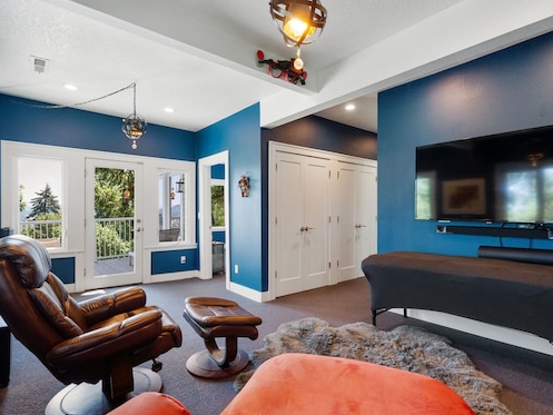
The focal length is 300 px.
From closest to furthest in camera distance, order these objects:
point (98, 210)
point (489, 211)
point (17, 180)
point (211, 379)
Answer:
point (211, 379) < point (489, 211) < point (17, 180) < point (98, 210)

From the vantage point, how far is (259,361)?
95.5 inches

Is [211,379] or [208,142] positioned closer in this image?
[211,379]

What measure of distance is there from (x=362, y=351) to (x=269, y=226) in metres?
2.14

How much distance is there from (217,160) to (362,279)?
3.25 m

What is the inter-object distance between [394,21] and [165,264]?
15.7 ft

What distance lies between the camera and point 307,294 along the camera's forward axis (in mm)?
4441

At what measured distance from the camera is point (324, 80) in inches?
129

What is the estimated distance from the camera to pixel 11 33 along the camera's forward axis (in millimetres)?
2586

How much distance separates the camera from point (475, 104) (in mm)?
2816

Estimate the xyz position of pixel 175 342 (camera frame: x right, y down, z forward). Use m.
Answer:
(-0.65, 0.86, 1.92)

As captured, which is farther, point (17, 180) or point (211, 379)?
point (17, 180)

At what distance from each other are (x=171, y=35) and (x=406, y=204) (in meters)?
2.78

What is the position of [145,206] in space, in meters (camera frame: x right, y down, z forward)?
(-2.22, -0.02, 5.09)

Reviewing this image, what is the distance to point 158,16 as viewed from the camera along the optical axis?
2202mm

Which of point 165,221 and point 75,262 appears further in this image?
point 165,221

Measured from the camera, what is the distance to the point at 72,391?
6.68ft

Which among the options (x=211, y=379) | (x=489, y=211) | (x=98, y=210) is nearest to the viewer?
(x=211, y=379)

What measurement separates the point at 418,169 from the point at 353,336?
5.94ft

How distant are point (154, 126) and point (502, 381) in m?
5.52

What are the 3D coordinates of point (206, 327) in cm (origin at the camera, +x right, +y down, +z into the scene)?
(-50, 87, 216)

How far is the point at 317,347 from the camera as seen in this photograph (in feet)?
8.37

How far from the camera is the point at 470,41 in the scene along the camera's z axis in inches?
86.2
